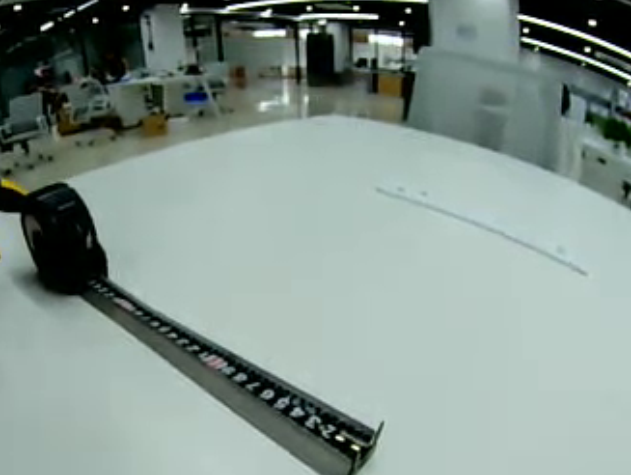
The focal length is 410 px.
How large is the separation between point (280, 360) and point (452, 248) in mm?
230

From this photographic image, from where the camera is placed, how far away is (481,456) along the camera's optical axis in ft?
0.595

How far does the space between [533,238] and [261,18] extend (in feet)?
21.040

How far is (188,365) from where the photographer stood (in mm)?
217

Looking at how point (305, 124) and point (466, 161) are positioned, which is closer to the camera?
point (466, 161)

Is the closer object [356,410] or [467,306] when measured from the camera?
[356,410]

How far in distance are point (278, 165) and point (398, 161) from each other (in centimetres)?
19.8

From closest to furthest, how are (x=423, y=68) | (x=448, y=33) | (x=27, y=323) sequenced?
(x=27, y=323) < (x=423, y=68) < (x=448, y=33)

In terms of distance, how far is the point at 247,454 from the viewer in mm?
171

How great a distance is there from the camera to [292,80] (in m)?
5.874

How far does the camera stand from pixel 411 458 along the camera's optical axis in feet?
0.582

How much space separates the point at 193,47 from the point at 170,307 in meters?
6.167

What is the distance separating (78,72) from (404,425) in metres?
6.197

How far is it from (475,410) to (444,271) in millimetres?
154

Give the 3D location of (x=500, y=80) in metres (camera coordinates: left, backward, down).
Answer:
(-0.568, -1.066, -0.479)

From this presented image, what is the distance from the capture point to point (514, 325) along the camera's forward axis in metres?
0.287

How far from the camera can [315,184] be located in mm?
518

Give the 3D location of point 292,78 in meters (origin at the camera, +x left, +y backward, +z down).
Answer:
(0.224, -5.899, -2.418)

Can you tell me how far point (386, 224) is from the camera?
42.2 centimetres

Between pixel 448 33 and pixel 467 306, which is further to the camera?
pixel 448 33

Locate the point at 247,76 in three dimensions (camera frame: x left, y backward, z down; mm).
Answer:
(858, -5730, -2424)

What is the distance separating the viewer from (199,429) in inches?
7.11

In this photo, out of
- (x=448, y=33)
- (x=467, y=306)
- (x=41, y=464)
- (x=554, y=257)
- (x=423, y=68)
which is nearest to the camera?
(x=41, y=464)
